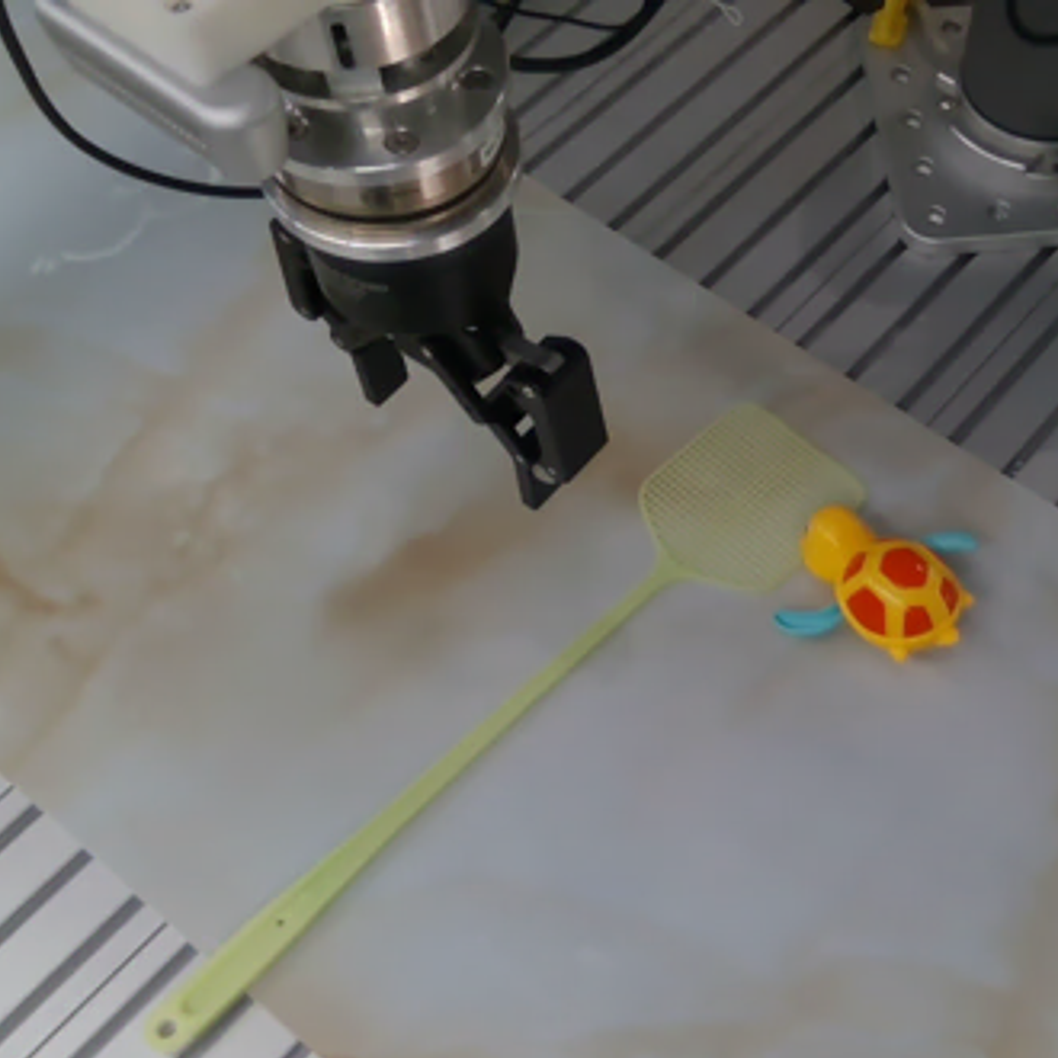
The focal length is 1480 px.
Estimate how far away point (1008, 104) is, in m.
0.978
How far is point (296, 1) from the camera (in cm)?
41.1
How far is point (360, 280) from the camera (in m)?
0.510
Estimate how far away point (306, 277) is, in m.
0.598
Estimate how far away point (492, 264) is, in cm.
52.7
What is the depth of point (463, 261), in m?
0.513
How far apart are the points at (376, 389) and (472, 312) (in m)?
0.133
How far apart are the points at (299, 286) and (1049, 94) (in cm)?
53.6
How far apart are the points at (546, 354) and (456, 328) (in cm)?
3.6
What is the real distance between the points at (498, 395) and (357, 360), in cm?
8.8
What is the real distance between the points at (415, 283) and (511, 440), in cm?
9.2
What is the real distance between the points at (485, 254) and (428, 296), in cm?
2.5
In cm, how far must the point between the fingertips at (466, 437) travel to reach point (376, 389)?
4.5
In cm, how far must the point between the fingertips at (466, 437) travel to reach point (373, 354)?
5.3
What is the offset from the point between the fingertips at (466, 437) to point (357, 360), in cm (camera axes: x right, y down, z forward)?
-4.3, -3.1, -1.7
